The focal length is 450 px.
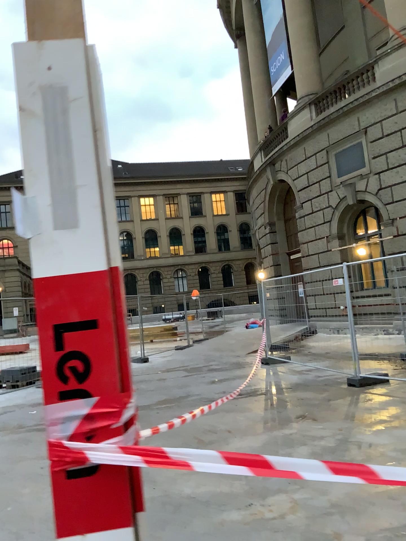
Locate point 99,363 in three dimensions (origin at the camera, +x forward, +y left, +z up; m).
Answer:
(0.88, 0.20, -0.19)

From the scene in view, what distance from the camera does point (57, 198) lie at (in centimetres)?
88

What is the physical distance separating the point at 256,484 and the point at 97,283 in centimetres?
325

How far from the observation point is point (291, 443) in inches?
176

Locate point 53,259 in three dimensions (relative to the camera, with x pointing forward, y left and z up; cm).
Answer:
(90, 30, 1)

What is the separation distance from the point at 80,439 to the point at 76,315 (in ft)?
0.80

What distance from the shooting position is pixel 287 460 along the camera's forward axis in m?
4.05

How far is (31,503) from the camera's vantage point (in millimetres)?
3465

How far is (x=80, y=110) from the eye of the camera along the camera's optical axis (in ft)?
3.04

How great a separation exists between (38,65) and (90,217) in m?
0.34

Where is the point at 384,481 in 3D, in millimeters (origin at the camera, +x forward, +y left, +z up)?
(3438, -1399, -1663)

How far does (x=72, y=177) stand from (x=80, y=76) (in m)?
0.23

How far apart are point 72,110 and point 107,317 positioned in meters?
0.43

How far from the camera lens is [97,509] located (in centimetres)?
87

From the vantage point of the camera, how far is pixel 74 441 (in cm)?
88

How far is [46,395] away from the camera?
904 mm

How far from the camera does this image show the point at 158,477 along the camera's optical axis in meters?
3.92
